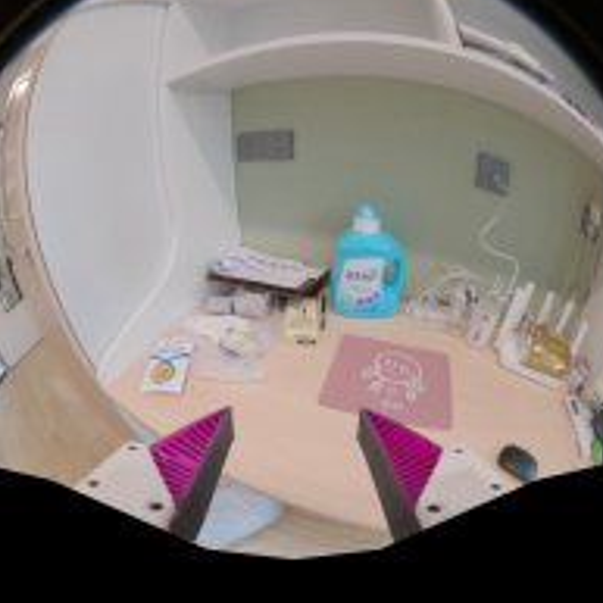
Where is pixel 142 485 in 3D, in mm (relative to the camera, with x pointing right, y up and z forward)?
(-55, -64, 65)

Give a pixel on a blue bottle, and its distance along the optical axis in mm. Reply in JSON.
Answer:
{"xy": [367, 270], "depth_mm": 613}

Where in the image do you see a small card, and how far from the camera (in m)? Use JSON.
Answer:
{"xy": [170, 363], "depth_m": 0.521}

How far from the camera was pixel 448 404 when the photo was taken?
17.73 inches

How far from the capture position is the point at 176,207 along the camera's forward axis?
1.898 feet

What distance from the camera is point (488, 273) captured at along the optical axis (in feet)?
1.977

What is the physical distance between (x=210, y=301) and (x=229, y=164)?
0.402m

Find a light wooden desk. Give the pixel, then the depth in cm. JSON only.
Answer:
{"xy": [289, 401], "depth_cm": 47.6}

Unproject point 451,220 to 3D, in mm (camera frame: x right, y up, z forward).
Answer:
(373, 204, 585)

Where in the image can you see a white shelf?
(351, 57)

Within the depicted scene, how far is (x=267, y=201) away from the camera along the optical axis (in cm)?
75.3

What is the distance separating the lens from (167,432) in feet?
1.324

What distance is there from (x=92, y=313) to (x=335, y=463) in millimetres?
536

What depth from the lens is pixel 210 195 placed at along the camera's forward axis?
674 millimetres

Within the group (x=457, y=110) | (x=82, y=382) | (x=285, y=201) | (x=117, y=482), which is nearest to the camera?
(x=117, y=482)

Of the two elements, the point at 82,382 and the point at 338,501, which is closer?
the point at 338,501

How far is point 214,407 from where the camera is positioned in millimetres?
460

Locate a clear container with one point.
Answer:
[235, 345]

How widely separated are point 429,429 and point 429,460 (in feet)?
1.298

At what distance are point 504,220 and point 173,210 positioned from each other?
2.664 feet

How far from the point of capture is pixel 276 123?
0.616m

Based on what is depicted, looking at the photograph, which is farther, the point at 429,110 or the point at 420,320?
the point at 420,320
